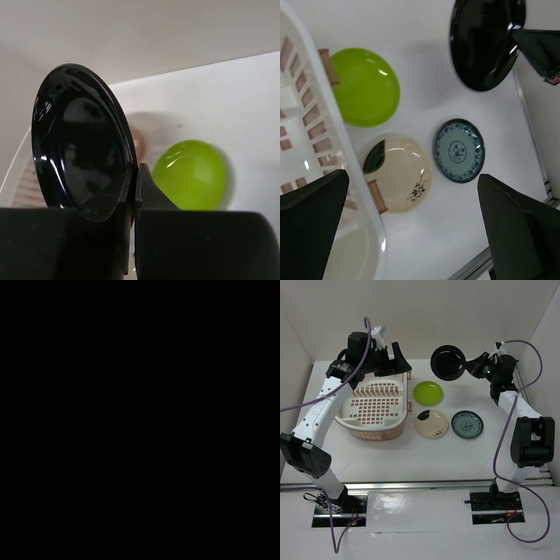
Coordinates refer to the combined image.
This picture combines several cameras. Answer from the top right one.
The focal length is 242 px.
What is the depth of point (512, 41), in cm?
34.6
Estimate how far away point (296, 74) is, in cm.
31.0
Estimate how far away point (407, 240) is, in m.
0.49
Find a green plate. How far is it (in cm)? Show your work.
Location: (366, 86)
Edges: (364, 49), (368, 127)
Size in pixels = sqrt((368 - 364)^2 + (127 - 49)^2) = 78 px
Actual size: about 15.0 cm
Depth = focal length * actual size / size in pixels = 242 * 15.0 / 78 = 46.5 cm
